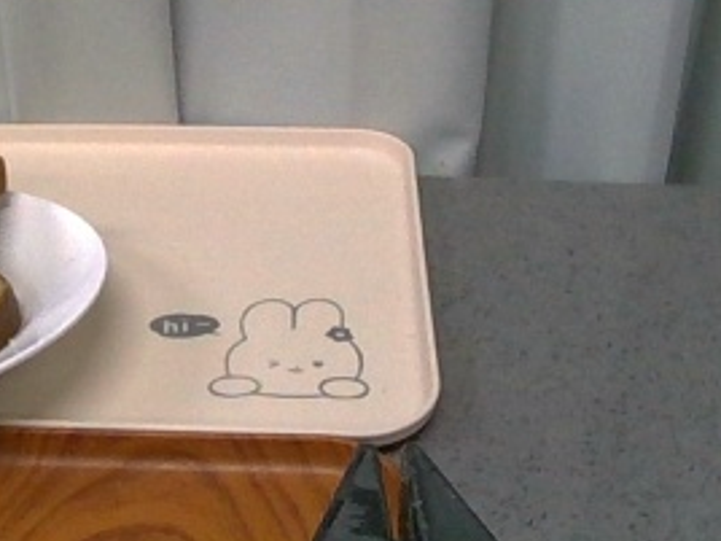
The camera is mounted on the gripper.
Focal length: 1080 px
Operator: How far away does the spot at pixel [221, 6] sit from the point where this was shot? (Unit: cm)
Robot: roughly 59.5 cm
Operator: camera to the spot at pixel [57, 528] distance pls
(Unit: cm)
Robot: roughly 38.6 cm
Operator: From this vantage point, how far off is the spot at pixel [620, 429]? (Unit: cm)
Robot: roughly 44.9 cm
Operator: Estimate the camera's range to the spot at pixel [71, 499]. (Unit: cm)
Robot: roughly 39.9 cm
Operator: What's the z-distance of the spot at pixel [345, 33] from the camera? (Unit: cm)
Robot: roughly 59.9 cm
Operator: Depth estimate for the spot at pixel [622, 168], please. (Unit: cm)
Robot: roughly 64.5 cm
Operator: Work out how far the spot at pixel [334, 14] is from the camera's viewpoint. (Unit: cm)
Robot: roughly 59.3 cm
